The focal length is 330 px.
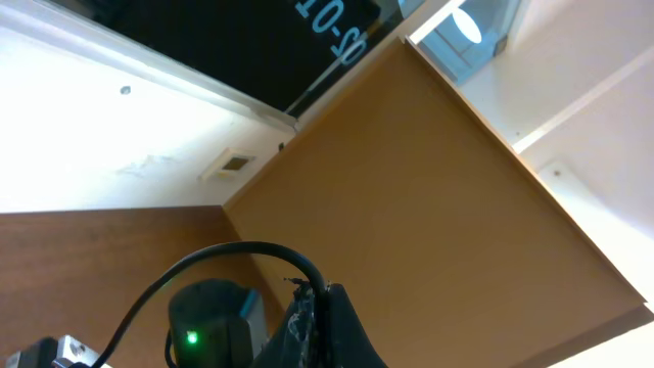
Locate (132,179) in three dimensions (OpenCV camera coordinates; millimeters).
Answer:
(-433, -11, 730)

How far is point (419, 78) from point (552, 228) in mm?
489

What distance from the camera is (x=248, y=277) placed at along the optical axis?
1.013 m

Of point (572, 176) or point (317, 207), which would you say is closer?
point (317, 207)

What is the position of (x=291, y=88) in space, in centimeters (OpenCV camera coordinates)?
(-9.7, -25.9, 89.5)

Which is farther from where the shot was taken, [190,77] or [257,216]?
[257,216]

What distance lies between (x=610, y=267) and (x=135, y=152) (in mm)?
1028

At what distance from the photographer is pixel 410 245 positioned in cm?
88.6

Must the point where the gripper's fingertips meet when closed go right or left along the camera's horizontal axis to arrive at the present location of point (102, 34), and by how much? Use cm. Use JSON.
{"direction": "left", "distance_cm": 32.4}

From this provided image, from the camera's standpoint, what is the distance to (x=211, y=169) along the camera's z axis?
2.919 feet

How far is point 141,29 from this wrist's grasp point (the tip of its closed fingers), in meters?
0.583

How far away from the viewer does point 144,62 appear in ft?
1.775

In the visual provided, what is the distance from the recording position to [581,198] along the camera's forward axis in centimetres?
184.0

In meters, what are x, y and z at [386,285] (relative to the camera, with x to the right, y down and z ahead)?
(0.162, 0.277, 0.909)

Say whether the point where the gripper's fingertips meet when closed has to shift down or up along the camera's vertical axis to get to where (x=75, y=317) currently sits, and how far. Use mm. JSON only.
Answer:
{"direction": "down", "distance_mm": 197}

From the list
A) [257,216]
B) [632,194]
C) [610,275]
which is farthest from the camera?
[632,194]

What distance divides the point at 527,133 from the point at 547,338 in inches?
48.30

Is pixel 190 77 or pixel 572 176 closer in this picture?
pixel 190 77

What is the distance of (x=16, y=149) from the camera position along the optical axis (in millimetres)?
503

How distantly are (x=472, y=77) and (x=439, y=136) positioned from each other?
114.2 cm

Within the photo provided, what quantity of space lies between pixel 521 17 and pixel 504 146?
972 mm

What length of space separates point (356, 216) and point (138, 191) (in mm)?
563

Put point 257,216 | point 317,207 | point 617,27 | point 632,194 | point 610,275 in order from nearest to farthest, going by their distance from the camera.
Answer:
point 610,275 < point 317,207 < point 257,216 < point 617,27 < point 632,194

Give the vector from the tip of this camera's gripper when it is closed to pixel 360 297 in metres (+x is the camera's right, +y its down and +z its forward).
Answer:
(0.093, 0.287, 0.843)

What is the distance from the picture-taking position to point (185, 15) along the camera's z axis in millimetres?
542

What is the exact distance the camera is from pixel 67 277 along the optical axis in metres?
0.604

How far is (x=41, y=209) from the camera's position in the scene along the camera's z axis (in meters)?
0.638
